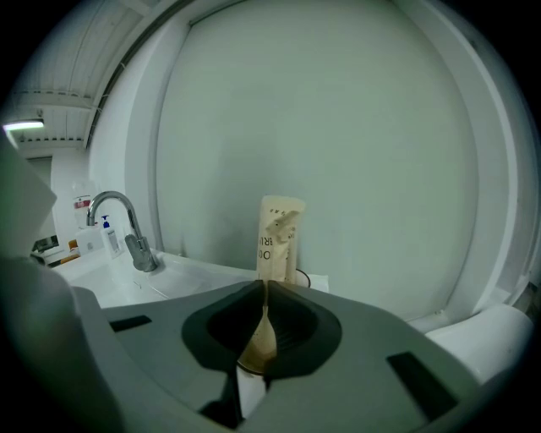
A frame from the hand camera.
Q: Could you estimate how far pixel (227, 220) is from the camera? Give it in inches. Round it. Reply in plain English.
A: Pixel (227, 220) sits 16 inches from the camera.
Q: Is pixel (317, 158) less than 9.6 inches from the camera?
A: no
Q: Quick one: depth of pixel (205, 166)? Give it in inches. Round it. Reply in plain English.
A: Pixel (205, 166) is at a depth of 16 inches.
Q: Estimate the camera's range to pixel (318, 170). Give it in inches. Round it. Reply in plain English.
A: The distance from the camera to pixel (318, 170) is 13 inches.
Q: Depth of pixel (304, 276) from the viewer? Give it in inches. Round it. Reply in plain English.
A: Along the camera's viewing axis, pixel (304, 276) is 8 inches out.
Q: Could you work out the distance between pixel (205, 166) and pixel (317, 158)? Give it in inches. Round it. Reply in plain English.
A: Taking depth into account, pixel (205, 166) and pixel (317, 158) are 14 inches apart.
Q: Roughly how far is pixel (227, 220) from pixel (382, 233) in the actual scene? Give it in inches. Round it. Reply in plain English.
A: The distance of pixel (227, 220) from pixel (382, 233) is about 19 inches.
Q: I want to know how far pixel (247, 251) is from the camera. Give it in inches. Round it. Reply in plain English.
A: Relative to the camera, pixel (247, 251) sits at a depth of 16 inches.
